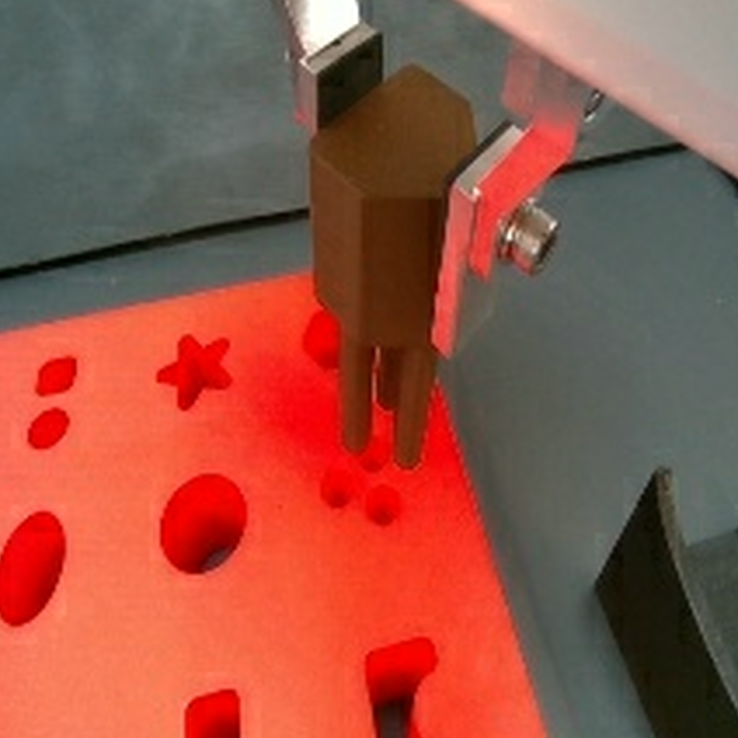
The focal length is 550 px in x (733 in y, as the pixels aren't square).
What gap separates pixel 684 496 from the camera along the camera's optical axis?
290 mm

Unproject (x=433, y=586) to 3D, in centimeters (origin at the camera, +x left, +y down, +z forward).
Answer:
(-2.5, 6.3, 21.1)

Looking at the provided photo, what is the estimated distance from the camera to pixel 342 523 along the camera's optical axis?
22.5 centimetres

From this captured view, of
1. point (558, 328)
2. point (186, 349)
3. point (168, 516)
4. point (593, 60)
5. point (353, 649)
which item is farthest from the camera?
point (558, 328)

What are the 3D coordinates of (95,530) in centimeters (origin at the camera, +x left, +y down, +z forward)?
(11.3, 5.0, 22.2)

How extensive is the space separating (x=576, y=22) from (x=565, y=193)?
1.273 feet

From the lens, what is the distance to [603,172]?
0.441m

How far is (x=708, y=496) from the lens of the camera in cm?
29.0

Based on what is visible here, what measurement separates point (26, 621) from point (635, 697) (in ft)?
0.859

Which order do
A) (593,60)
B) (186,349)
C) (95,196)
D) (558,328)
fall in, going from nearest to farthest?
1. (593,60)
2. (186,349)
3. (558,328)
4. (95,196)

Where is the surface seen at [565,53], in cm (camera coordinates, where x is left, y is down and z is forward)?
(-2.6, -3.1, 7.1)

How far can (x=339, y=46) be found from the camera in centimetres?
13.0

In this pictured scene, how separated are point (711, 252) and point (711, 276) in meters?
0.022

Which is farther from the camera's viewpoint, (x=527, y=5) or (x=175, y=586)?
(x=175, y=586)

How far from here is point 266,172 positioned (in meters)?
0.394

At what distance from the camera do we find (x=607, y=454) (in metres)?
0.303

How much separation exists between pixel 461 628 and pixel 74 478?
0.556ft

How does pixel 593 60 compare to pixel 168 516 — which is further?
pixel 168 516

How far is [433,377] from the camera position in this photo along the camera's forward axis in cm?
16.5

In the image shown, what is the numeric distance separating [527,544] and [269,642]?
14.0cm

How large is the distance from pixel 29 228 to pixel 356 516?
0.969ft

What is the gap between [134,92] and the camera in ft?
1.229

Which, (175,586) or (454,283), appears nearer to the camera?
(454,283)
